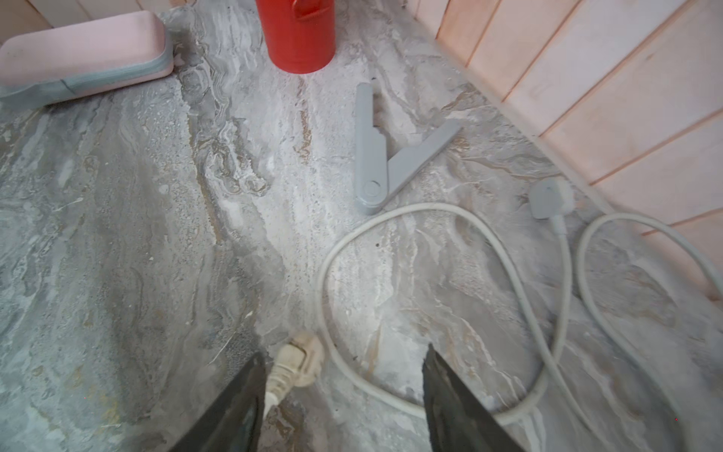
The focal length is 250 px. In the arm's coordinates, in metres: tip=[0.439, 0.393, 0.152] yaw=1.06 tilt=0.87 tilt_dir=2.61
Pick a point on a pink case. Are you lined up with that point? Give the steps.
Pink case: at (116, 52)
Where the gripper would land if it went straight down: (345, 350)
Error right in the image ≈ -0.265 m
Error up in the image ≈ 0.288 m
Image right, in the arm's axes = (cos(yaw), sin(yaw)) = (cos(1.06), sin(1.06)) = (0.489, 0.872)
Image up, in the arm's axes = (-sin(yaw), cos(yaw)) = (-0.872, 0.489)
Move = error right * image right + error up * image up = -0.265 * (0.489, 0.872) + 0.288 * (-0.872, 0.489) = (-0.381, -0.090) m
Target = tip + move = (0.439, 0.393) + (-0.381, -0.090) = (0.058, 0.303) m
Distance to move = sqrt((-0.381)^2 + (-0.090)^2) = 0.391 m
Lined up (within 0.02 m)? 0.391 >= 0.02, so no
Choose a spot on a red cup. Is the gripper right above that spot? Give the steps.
Red cup: at (297, 22)
Where the gripper would land if it went straight down: (345, 350)
Error right in the image ≈ -0.055 m
Error up in the image ≈ 0.304 m
Image right, in the arm's axes = (cos(yaw), sin(yaw)) = (cos(1.06), sin(1.06)) = (0.489, 0.872)
Image up, in the arm's axes = (-sin(yaw), cos(yaw)) = (-0.872, 0.489)
Move = error right * image right + error up * image up = -0.055 * (0.489, 0.872) + 0.304 * (-0.872, 0.489) = (-0.292, 0.101) m
Target = tip + move = (0.439, 0.393) + (-0.292, 0.101) = (0.147, 0.494) m
Distance to move = sqrt((-0.292)^2 + 0.101^2) = 0.309 m
Lined up (within 0.02 m)? 0.309 >= 0.02, so no
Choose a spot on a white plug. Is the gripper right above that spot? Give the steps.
White plug: at (551, 193)
Where the gripper would land if it went straight down: (345, 350)
Error right in the image ≈ 0.197 m
Error up in the image ≈ 0.130 m
Image right, in the arm's axes = (cos(yaw), sin(yaw)) = (cos(1.06), sin(1.06)) = (0.489, 0.872)
Image up, in the arm's axes = (-sin(yaw), cos(yaw)) = (-0.872, 0.489)
Move = error right * image right + error up * image up = 0.197 * (0.489, 0.872) + 0.130 * (-0.872, 0.489) = (-0.017, 0.235) m
Target = tip + move = (0.439, 0.393) + (-0.017, 0.235) = (0.422, 0.628) m
Distance to move = sqrt((-0.017)^2 + 0.235^2) = 0.236 m
Lined up (within 0.02 m)? 0.236 >= 0.02, so no
